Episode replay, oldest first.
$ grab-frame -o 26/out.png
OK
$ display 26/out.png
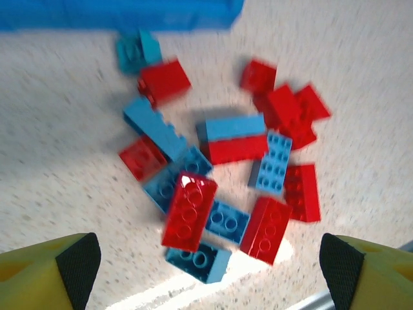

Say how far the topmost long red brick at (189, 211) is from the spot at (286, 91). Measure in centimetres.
17 centimetres

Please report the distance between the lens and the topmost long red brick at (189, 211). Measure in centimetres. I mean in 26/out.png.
21 centimetres

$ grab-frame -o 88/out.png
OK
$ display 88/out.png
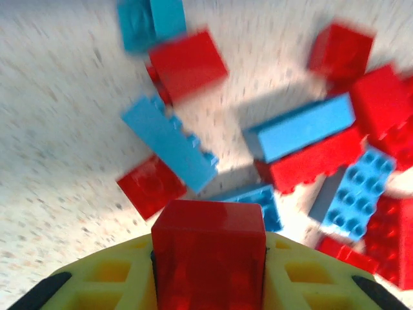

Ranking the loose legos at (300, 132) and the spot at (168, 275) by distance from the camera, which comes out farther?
The loose legos at (300, 132)

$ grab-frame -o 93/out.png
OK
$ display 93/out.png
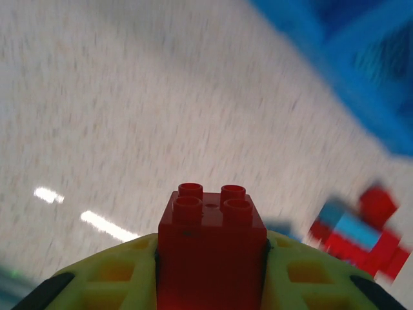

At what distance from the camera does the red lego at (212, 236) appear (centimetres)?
7 centimetres

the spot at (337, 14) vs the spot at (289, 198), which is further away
The spot at (289, 198)

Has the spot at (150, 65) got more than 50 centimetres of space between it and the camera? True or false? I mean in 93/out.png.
False

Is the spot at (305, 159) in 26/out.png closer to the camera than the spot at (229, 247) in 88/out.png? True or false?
False

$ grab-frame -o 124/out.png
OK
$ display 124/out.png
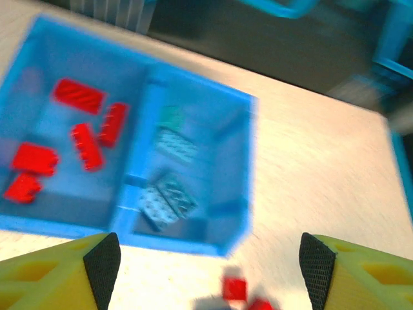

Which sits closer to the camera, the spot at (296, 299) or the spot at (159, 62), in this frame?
The spot at (159, 62)

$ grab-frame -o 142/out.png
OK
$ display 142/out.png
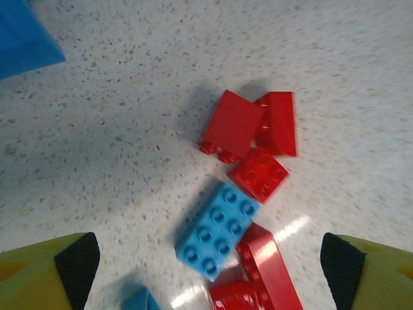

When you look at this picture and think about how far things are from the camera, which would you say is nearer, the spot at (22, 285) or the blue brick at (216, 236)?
The spot at (22, 285)

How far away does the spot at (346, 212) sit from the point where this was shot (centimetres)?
22 centimetres

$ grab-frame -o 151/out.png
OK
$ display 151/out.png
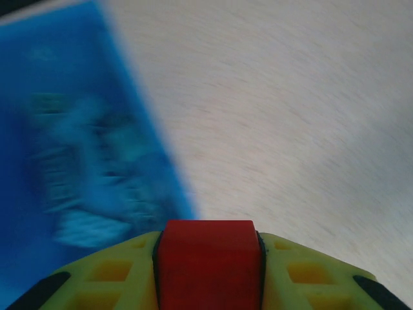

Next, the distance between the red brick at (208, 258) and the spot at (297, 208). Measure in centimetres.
26 centimetres

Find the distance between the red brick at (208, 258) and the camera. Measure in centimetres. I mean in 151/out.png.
7 centimetres

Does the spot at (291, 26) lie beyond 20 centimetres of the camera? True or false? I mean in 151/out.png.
True

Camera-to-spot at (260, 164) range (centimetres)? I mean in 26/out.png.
27 centimetres

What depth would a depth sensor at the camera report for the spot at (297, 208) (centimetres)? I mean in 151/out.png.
30 centimetres

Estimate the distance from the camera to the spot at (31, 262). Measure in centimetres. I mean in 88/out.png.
17 centimetres

